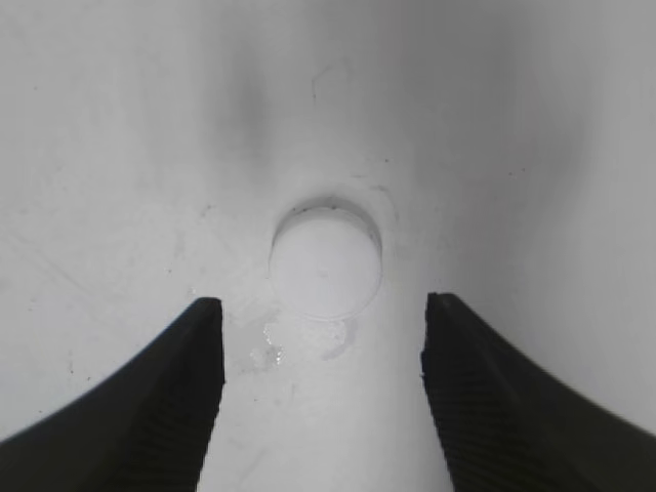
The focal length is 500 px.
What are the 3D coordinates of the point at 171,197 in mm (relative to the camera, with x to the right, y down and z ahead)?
(-54, -10, 171)

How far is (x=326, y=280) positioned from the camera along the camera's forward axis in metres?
0.168

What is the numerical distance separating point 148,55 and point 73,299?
94mm

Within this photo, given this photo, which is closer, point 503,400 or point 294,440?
point 503,400

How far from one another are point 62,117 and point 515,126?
0.475 feet

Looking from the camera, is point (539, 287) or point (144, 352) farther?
point (539, 287)

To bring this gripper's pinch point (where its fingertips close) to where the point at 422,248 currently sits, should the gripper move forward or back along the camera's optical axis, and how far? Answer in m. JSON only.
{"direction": "forward", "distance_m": 0.052}

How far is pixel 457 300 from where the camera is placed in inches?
4.45

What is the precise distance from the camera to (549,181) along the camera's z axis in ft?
0.536

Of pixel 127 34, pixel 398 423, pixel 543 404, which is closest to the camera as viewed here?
pixel 543 404

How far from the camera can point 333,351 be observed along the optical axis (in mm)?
189

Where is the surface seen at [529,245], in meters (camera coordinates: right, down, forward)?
(0.067, 0.006, 0.171)

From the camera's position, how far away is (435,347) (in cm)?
11.1

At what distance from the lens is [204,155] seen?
16.6 cm

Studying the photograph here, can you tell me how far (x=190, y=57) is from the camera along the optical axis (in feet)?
0.511

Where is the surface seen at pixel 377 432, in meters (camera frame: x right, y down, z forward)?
(0.019, 0.081, 0.200)

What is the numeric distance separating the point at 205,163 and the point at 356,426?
11.7 cm

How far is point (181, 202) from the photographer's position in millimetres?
172

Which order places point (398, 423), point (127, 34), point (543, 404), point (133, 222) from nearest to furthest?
point (543, 404)
point (127, 34)
point (133, 222)
point (398, 423)

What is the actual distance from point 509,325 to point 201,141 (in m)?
0.125

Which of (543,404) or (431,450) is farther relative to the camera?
(431,450)

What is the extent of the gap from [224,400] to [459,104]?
140mm

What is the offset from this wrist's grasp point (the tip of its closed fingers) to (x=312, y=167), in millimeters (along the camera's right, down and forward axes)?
(-5, -45, 44)

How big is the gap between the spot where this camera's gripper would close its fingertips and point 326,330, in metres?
0.066

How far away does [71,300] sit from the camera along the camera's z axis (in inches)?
7.36

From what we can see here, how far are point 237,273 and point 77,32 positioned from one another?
9.1 centimetres

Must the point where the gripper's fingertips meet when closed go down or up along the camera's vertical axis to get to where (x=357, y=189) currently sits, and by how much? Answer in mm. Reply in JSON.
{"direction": "up", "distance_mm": 38}
